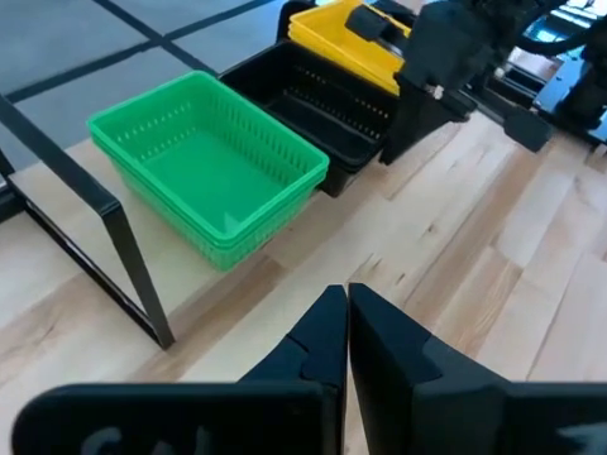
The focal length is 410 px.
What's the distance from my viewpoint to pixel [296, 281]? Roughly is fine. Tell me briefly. Pixel [296, 281] sits 0.38 m from the camera.
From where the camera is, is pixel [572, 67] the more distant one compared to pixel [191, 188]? yes
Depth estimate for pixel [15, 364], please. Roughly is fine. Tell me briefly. The z-distance from the camera to pixel [15, 364] is 0.30 m.
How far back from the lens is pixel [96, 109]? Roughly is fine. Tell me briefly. The z-distance from the camera to pixel [96, 109] is 1.68 m.
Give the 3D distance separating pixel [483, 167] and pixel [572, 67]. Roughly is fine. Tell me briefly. The real-world distance between pixel [483, 167] and pixel [572, 67] is approximately 0.32 m.
